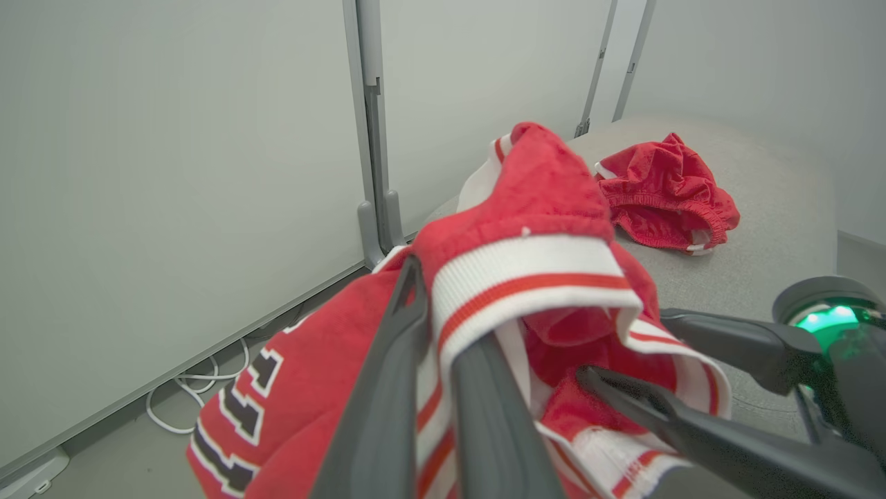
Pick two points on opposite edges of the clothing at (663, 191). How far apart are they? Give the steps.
Physical size ≈ 15.3 cm
Edge pixels: (640, 143), (693, 254)
Apparent size = √((693 - 640)² + (254 - 143)²) = 123 px
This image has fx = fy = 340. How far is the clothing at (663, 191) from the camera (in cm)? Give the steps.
Distance = focal length × physical size / apparent size = 340 × 15.3 / 123 = 42.3 cm
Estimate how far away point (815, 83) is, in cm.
84.9
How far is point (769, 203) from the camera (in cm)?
54.7
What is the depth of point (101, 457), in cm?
54.9
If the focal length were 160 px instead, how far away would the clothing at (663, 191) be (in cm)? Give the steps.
Distance = focal length × physical size / apparent size = 160 × 15.3 / 123 = 19.9 cm
